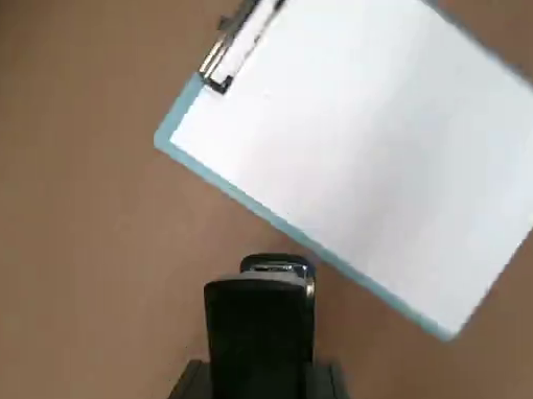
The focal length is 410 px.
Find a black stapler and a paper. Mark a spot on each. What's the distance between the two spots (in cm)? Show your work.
Black stapler: at (258, 362), depth ≈ 12.5 cm
Paper: at (372, 155), depth ≈ 33.5 cm
Difference in the image plane ≈ 13.8 cm
Depth difference = 33.5 − 12.5 = 21.0 cm
Total distance = √(difference in the image plane² + depth difference²) = √(13.8² + 21.0²) = 25.1 cm
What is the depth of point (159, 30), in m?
0.315
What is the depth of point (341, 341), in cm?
35.1
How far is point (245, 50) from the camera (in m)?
0.318
